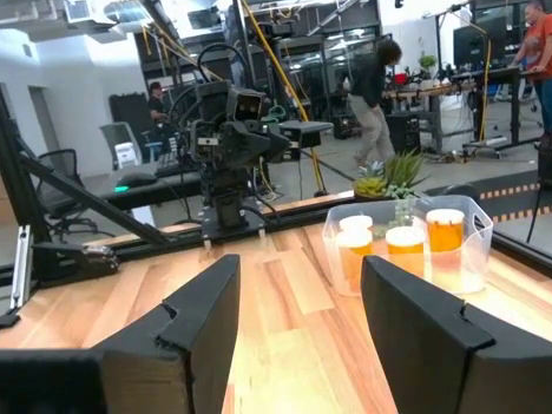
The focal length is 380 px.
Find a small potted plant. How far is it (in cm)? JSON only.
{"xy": [370, 184], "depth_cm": 71.2}
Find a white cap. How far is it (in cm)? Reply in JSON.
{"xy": [449, 217], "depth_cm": 50.2}
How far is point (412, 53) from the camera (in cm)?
505.9
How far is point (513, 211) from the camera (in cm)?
268.5
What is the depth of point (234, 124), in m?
0.563
